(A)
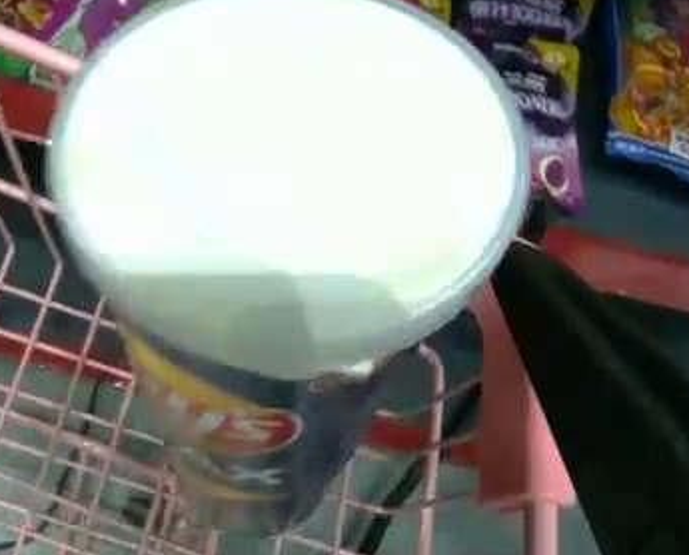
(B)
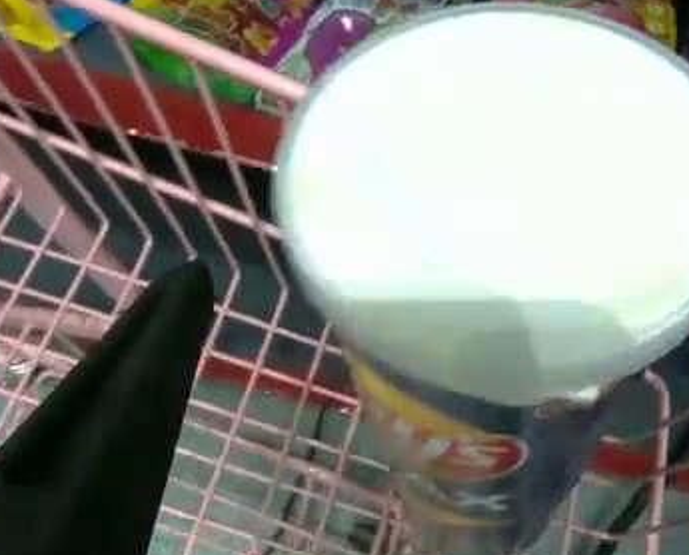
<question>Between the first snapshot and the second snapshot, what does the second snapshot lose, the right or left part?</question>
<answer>right</answer>
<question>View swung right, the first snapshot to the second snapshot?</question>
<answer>no</answer>
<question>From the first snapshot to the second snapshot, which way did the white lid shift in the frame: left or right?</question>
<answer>right</answer>
